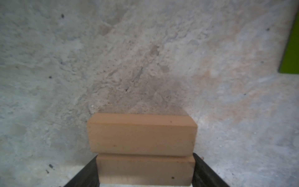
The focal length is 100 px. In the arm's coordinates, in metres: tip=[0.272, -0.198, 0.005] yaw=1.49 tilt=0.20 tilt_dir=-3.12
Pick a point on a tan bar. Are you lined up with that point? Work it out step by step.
Tan bar: at (145, 171)
Spot straight below the gripper: (143, 160)
Error right in the image ≈ 0.003 m
Error up in the image ≈ 0.006 m, ignoring height (the point only appears below the landing spot because of the viewpoint)
Image right, in the arm's axes = (cos(yaw), sin(yaw)) = (cos(1.49), sin(1.49)) = (0.081, 0.997)
Image up, in the arm's axes = (-sin(yaw), cos(yaw)) = (-0.997, 0.081)
Move = error right × image right + error up × image up = 0.003 × (0.081, 0.997) + 0.006 × (-0.997, 0.081) = (-0.006, 0.003) m
Goal = tip + move = (0.272, -0.198) + (-0.006, 0.003) = (0.266, -0.195) m
Distance to move = √((-0.006)² + 0.003²) = 0.007 m
Lined up (within 0.02 m)? 0.007 < 0.02, so yes
